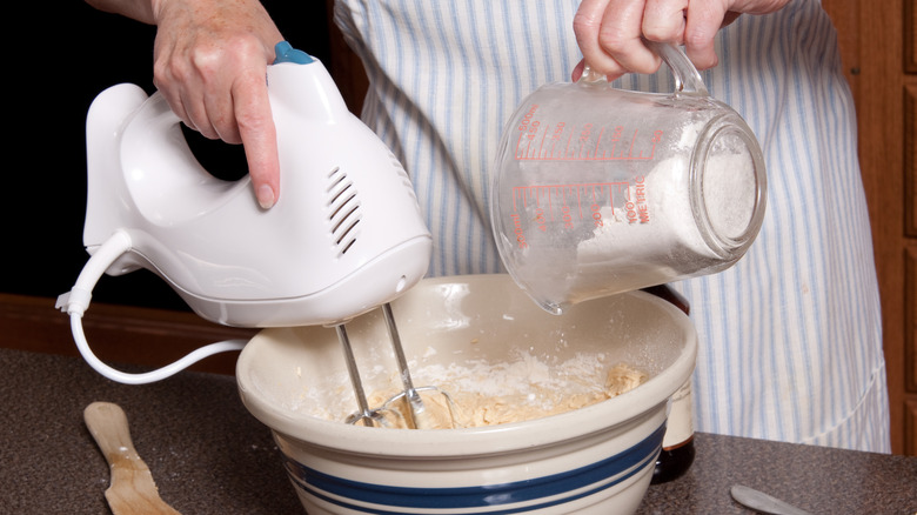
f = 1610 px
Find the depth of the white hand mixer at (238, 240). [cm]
89.8 cm
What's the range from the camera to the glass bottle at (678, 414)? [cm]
94.9 cm
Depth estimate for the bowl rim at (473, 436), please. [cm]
79.0 cm
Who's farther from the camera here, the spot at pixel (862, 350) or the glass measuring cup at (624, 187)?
the spot at pixel (862, 350)
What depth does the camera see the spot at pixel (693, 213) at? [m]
0.800 m
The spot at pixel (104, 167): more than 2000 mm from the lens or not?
no
